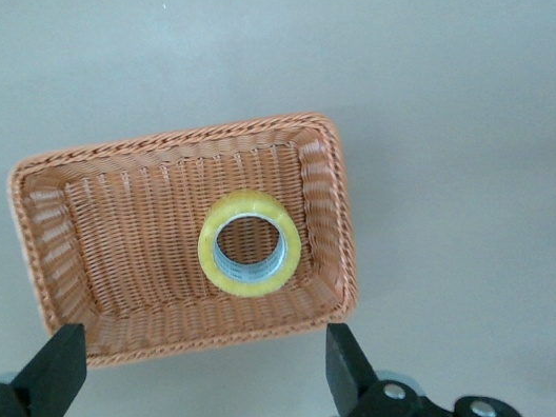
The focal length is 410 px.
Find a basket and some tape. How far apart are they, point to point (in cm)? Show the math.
Basket: at (52, 238), depth ≈ 44.3 cm
Tape: at (250, 244), depth ≈ 49.3 cm
Difference across the image ≈ 21.8 cm
Depth difference = 49.3 − 44.3 = 5.0 cm
Total distance = √(difference across the image² + depth difference²) = √(21.8² + 5.0²) = 22.4 cm
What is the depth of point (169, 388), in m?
0.525
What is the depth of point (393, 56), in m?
0.469
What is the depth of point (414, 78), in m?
0.475
